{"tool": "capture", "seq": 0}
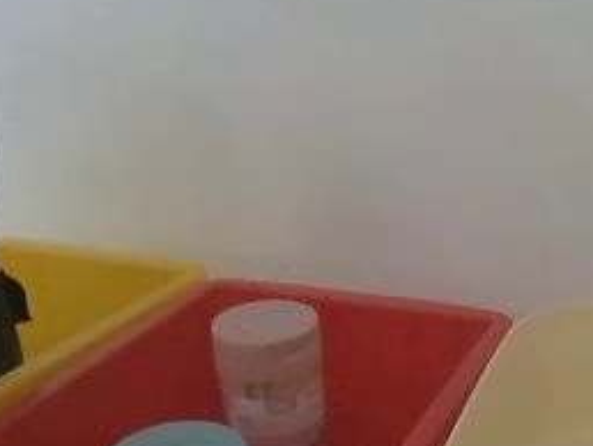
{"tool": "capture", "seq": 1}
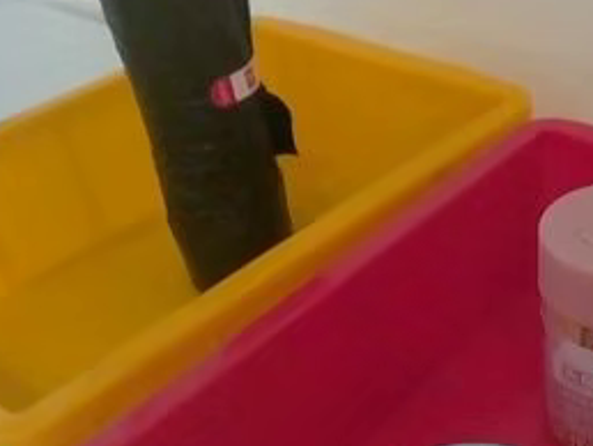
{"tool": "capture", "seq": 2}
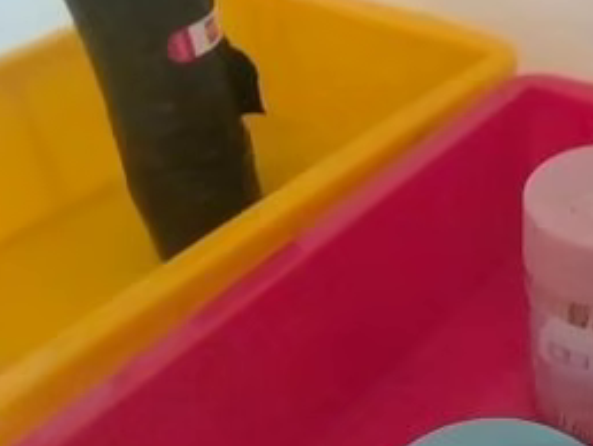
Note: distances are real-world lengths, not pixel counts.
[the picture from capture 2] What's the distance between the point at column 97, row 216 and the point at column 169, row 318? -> 16.8 centimeters
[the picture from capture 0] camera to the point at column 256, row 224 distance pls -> 56.5 centimeters
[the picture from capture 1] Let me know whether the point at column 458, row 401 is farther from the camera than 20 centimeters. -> yep
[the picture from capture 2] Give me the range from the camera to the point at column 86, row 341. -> 24.0 centimeters
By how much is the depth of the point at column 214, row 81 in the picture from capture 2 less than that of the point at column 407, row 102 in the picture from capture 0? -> 16.9 centimeters
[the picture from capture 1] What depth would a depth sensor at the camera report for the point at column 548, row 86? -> 40.3 centimeters
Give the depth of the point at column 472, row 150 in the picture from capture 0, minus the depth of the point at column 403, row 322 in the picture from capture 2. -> 18.9 centimeters
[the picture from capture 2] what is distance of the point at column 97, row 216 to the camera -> 41.1 centimeters
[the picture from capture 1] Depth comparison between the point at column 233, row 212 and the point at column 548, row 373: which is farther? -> the point at column 233, row 212
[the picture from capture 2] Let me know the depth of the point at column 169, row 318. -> 25.3 centimeters
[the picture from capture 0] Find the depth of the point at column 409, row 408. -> 46.6 centimeters
